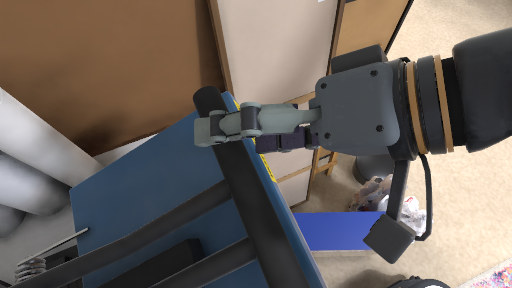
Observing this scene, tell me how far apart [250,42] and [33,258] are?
519 millimetres

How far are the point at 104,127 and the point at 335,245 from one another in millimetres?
805

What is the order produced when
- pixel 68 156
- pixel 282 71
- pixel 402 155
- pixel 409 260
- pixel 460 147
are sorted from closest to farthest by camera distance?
pixel 402 155 < pixel 68 156 < pixel 282 71 < pixel 409 260 < pixel 460 147

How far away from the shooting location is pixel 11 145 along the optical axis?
399mm

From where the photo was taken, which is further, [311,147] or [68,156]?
[68,156]

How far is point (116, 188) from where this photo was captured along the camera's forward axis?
0.41 m

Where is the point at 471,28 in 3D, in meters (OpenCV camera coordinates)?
(1.481, -0.794, 1.907)

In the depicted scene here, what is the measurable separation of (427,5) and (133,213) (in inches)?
94.86

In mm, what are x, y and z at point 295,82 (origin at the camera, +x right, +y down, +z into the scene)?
(102, -159, 718)

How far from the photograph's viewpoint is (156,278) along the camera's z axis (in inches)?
12.52

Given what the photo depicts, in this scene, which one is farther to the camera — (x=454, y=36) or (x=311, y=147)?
(x=454, y=36)

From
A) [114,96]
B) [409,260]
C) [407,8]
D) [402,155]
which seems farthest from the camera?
[409,260]

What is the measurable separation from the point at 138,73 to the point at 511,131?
1.906 ft

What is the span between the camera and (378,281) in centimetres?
121.2

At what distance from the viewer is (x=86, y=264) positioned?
0.29 meters

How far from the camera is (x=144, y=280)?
0.32 meters

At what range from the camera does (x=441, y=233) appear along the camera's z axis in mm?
1305

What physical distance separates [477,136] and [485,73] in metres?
0.03

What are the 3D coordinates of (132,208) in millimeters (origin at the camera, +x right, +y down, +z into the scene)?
(-173, 90, 389)

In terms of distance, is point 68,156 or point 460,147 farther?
point 460,147

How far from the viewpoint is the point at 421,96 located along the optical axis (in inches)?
6.21

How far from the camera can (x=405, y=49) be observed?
181.3cm

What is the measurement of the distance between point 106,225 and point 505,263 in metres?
1.64
